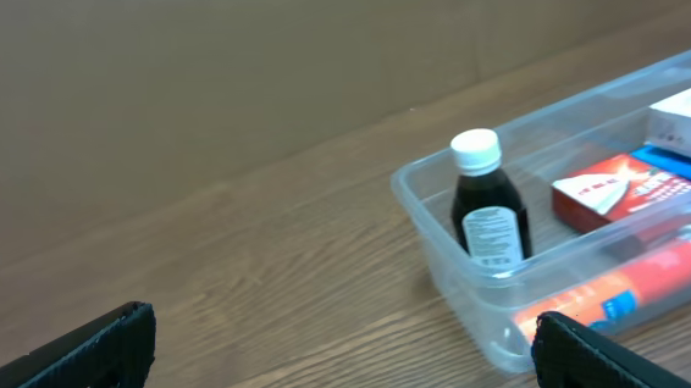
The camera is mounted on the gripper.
<question>How far into the scene is the container near (430, 221), counting from the camera?</question>
<answer>23.6 cm</answer>
<question>Please verify whether the lens is less than 59 cm from the spot at pixel (651, 311).</question>
<answer>Yes</answer>
<question>Is the spot at pixel (235, 287) farther from the camera than the spot at pixel (311, 212)?</question>
<answer>No</answer>
<question>Which one is closer to the lens, the spot at pixel (535, 284) or the spot at pixel (219, 367), in this image?</question>
<answer>The spot at pixel (535, 284)</answer>
<question>From where the camera stands, is the spot at pixel (15, 147) or the spot at pixel (423, 297) closer?</question>
<answer>The spot at pixel (423, 297)</answer>
<question>Now find how far the container near (430, 221) is from the spot at pixel (219, 367).</question>
<answer>20.8 cm</answer>
